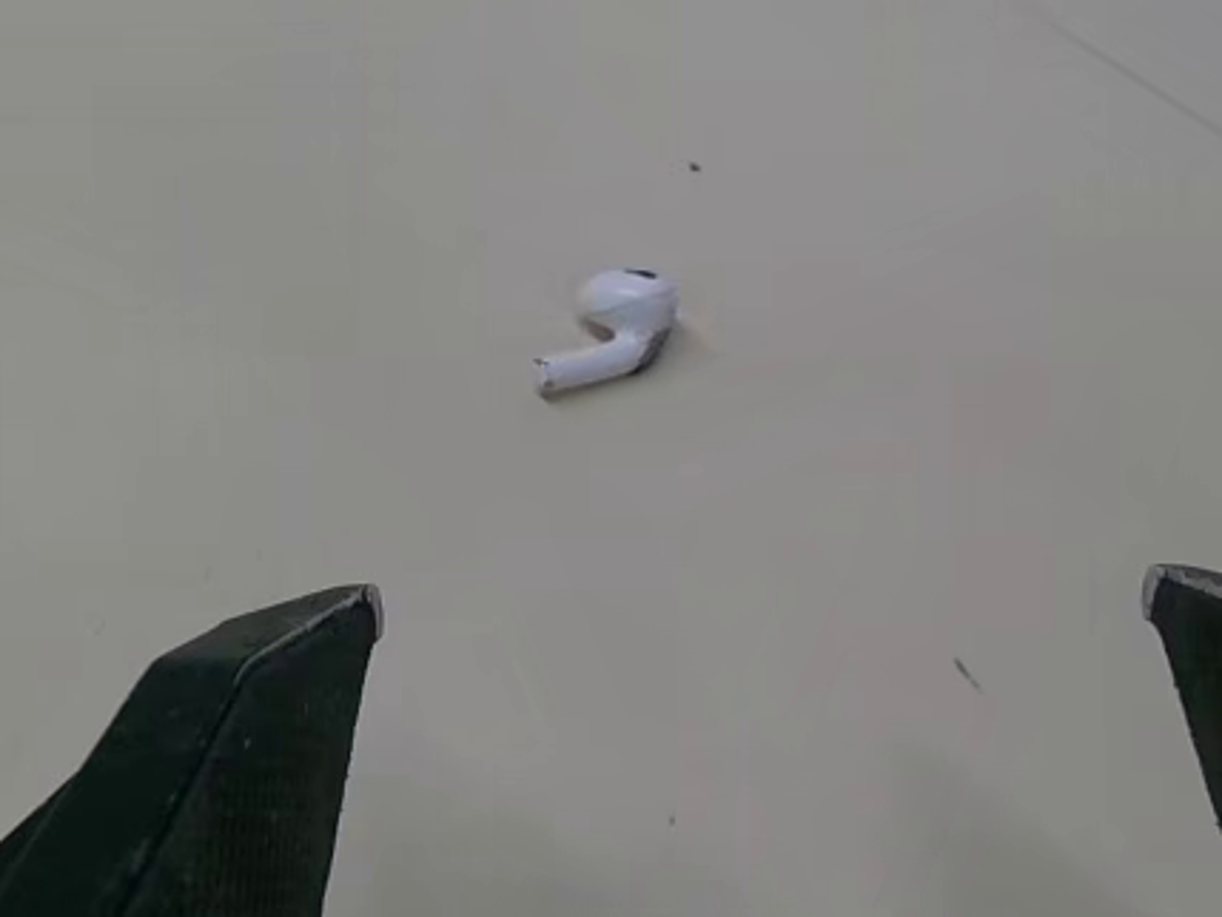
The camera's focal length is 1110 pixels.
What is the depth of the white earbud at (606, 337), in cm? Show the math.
Physical size ≈ 1.5 cm
Edge pixels: (581, 322), (649, 364)
Size in the image = √((649 − 581)² + (364 − 322)²) = 80 px
Depth = focal length × physical size ÷ size in the image = 1110 × 1.5 ÷ 80 = 20.8 cm
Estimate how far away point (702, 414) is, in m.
0.199
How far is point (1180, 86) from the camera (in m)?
0.300
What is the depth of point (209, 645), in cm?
8.1
